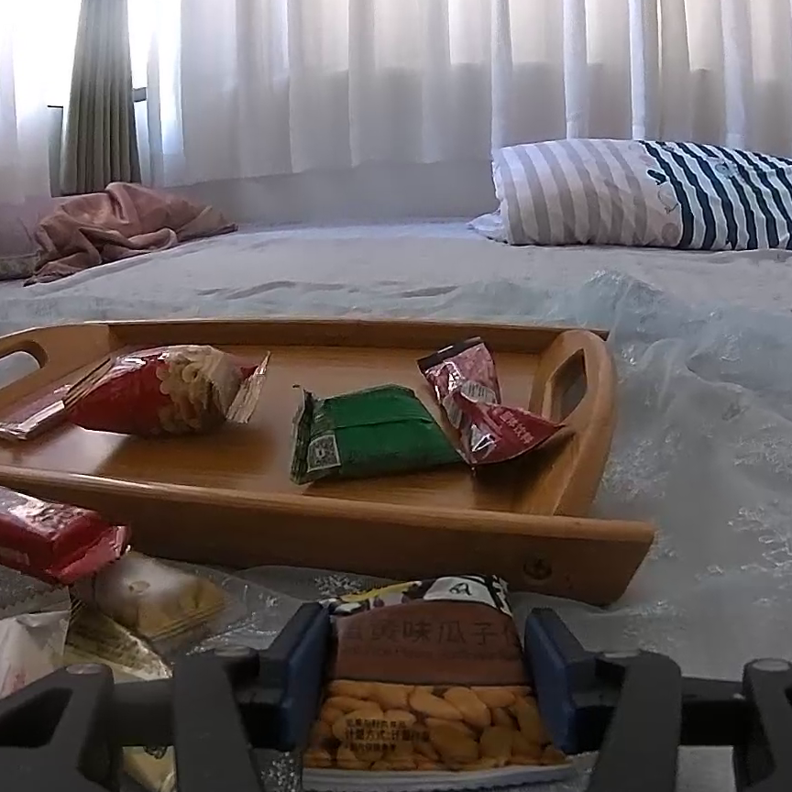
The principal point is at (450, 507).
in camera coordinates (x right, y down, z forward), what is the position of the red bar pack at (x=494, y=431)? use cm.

[2.4, -0.8, 25.2]

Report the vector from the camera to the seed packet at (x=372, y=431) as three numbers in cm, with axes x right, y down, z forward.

[-2.2, -0.8, 25.6]

